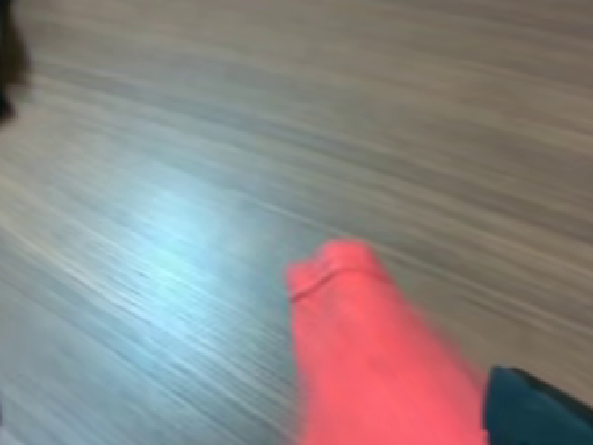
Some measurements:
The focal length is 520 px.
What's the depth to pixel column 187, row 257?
The camera is 30.9cm from pixel column 187, row 257.
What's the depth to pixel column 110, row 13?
The camera is 43.7cm from pixel column 110, row 13.
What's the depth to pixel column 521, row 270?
The camera is 27.1cm from pixel column 521, row 270.
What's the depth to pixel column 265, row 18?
The camera is 39.4cm from pixel column 265, row 18.
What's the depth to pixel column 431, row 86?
The camera is 33.4cm from pixel column 431, row 86.
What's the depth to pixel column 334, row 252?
The camera is 29.2cm from pixel column 334, row 252.
